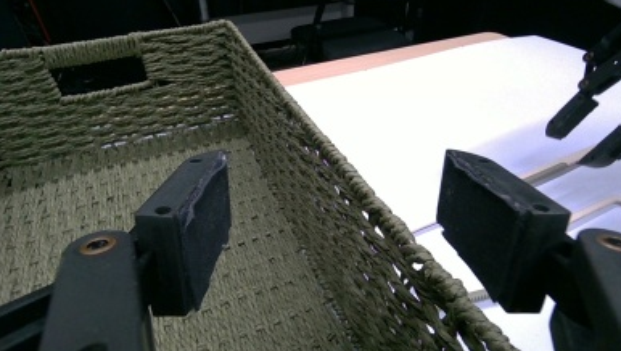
**Please estimate how far the green woven basket at (327, 165) lies from the point at (444, 277). Give it in cm.**
8.9 centimetres

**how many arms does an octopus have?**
eight arms

**Compare the depth of the green woven basket at (327, 165) and the point at (602, 171); which is closer to the camera?**
The green woven basket at (327, 165)

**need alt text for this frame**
A robot gripper straddles the side of an empty olive-green woven basket next to a white tabletop.

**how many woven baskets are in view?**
just one

**Check whether the distance from the camera to the point at (137, 131) exceeds 53 centimetres.**
No

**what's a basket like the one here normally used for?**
It's normally used for storing or carrying household items.

